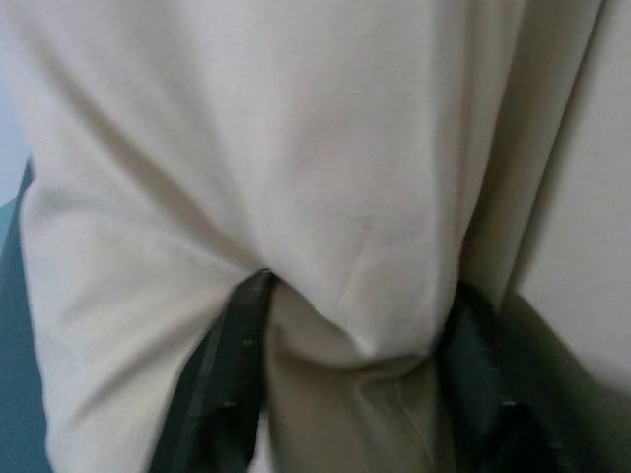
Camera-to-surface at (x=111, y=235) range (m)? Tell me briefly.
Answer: The depth is 0.114 m.
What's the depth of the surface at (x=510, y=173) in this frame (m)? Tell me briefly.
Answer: Roughly 0.076 m.
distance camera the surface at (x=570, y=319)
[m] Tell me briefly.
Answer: 0.089 m, roughly.
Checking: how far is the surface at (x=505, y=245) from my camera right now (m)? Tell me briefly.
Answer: 0.079 m.
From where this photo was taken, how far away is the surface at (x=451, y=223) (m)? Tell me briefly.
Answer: It's about 0.072 m away.
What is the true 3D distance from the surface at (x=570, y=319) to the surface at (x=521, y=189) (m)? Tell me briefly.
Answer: I'd say 0.035 m.
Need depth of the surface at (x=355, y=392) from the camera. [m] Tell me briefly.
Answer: Its depth is about 0.089 m.
